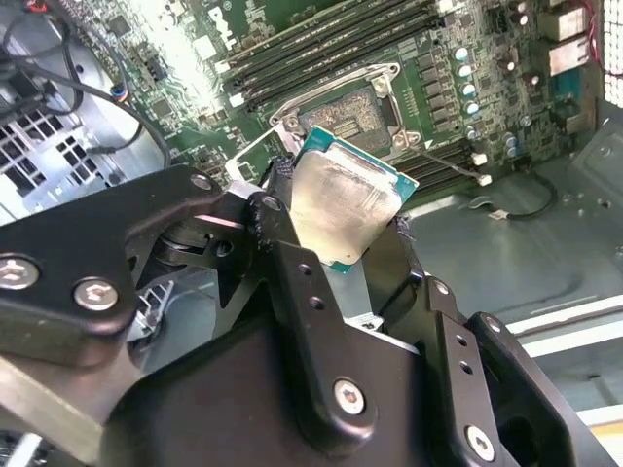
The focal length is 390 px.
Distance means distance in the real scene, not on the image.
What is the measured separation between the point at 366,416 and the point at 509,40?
0.28 metres

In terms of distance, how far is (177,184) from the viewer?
99mm

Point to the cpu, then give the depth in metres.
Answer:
[343,206], 0.145 metres

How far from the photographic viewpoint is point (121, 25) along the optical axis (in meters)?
0.26

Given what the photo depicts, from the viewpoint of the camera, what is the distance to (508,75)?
0.27 m

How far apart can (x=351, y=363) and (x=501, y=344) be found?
0.186 feet

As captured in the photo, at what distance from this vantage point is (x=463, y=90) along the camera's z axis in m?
0.27

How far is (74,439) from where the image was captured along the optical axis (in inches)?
2.15

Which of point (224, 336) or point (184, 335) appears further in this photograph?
point (184, 335)

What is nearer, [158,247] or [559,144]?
[158,247]

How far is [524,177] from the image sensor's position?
1.014ft

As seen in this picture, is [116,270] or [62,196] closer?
[116,270]

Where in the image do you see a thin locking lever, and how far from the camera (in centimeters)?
(455, 166), 31.2 centimeters

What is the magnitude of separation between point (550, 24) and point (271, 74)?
182 mm

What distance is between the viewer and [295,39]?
26.0 centimetres

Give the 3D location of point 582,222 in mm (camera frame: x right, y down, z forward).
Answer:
(180, -6, 253)

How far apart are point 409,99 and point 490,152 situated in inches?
3.23

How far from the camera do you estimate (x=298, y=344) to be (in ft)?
0.22

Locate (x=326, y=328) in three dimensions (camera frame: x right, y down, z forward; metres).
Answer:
(0.003, 0.018, 0.073)
